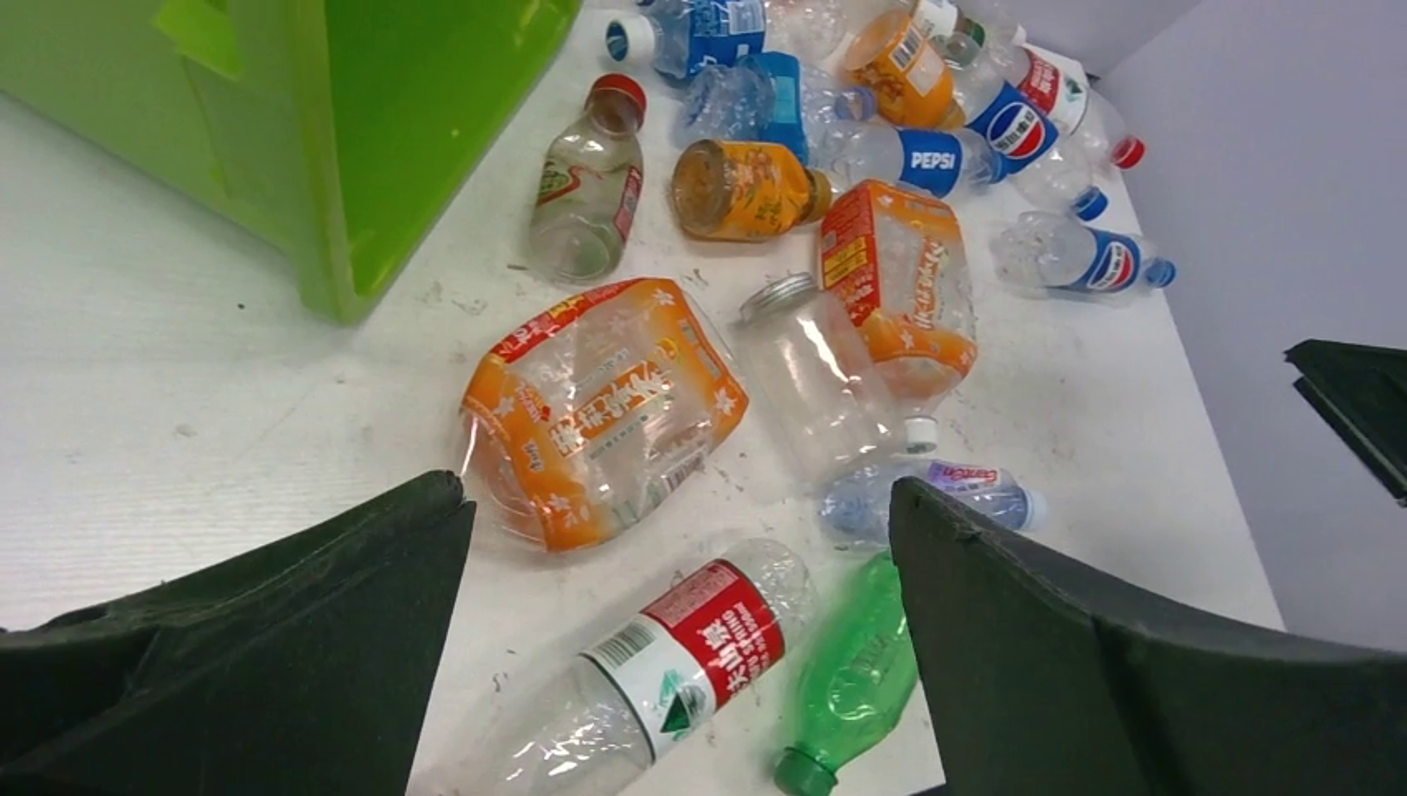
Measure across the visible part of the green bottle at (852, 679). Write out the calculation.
Actual size ~ 6.1 cm
Opposite edges: (807, 660), (906, 702)
Size in the image = sqrt((906 - 807)**2 + (702 - 660)**2) = 108 px
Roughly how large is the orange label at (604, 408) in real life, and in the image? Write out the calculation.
Actual size ~ 12.9 cm
Opposite edges: (510, 464), (713, 344)
Size in the image = sqrt((713 - 510)**2 + (464 - 344)**2) = 236 px
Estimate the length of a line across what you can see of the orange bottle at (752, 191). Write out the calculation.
Actual size ~ 6.3 cm
Opposite edges: (752, 143), (752, 241)
Size in the image = 241 - 143 = 98 px
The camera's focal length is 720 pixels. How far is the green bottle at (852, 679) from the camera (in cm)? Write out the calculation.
Depth = focal length * actual size / size in the image = 720 * 6.1 / 108 = 40.7 cm
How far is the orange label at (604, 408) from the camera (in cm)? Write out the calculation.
Depth = focal length * actual size / size in the image = 720 * 12.9 / 236 = 39.4 cm
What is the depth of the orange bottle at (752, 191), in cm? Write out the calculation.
Depth = focal length * actual size / size in the image = 720 * 6.3 / 98 = 46.3 cm
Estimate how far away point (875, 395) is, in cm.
48.3
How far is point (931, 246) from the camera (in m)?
0.52
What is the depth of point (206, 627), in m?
0.07
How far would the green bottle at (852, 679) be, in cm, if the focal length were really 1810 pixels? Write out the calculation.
Depth = focal length * actual size / size in the image = 1810 * 6.1 / 108 = 102.2 cm
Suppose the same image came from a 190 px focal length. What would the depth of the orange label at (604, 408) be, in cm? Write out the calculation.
Depth = focal length * actual size / size in the image = 190 * 12.9 / 236 = 10.4 cm
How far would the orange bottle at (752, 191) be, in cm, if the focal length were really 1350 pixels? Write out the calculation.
Depth = focal length * actual size / size in the image = 1350 * 6.3 / 98 = 86.8 cm
